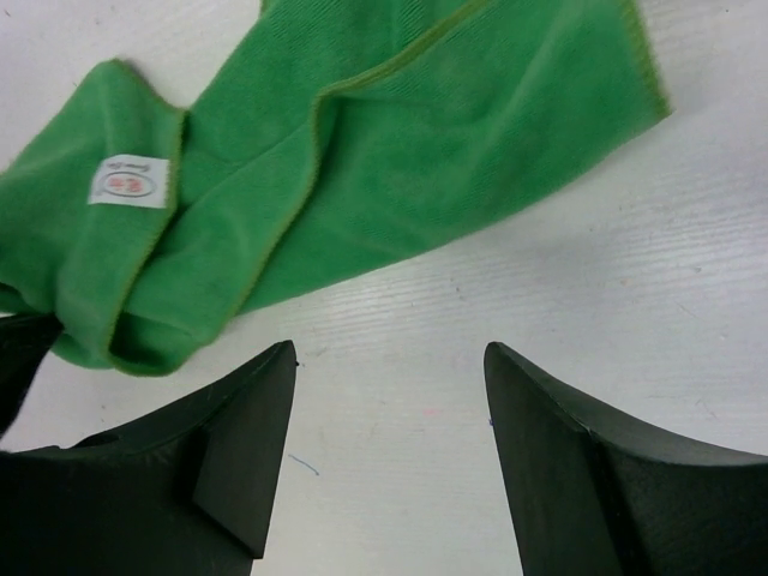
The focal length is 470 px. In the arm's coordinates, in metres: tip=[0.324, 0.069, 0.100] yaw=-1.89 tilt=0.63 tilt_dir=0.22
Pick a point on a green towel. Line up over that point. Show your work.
Green towel: at (364, 132)
Spot straight below the gripper: (455, 275)
Gap right in the picture ≈ -0.040 m
Gap up in the picture ≈ 0.065 m
Picture right, in the arm's axes = (cos(yaw), sin(yaw)) = (cos(-1.89), sin(-1.89)) = (-0.314, -0.949)
Picture up, in the arm's axes = (-sin(yaw), cos(yaw)) = (0.949, -0.314)
Move = gap right × picture right + gap up × picture up = -0.040 × (-0.314, -0.949) + 0.065 × (0.949, -0.314) = (0.074, 0.018) m
Target = tip + move = (0.324, 0.069) + (0.074, 0.018) = (0.398, 0.087) m
Length of the move = √(0.074² + 0.018²) = 0.076 m
Already lined up (within 0.02 m)? 0.076 ≥ 0.02, so no
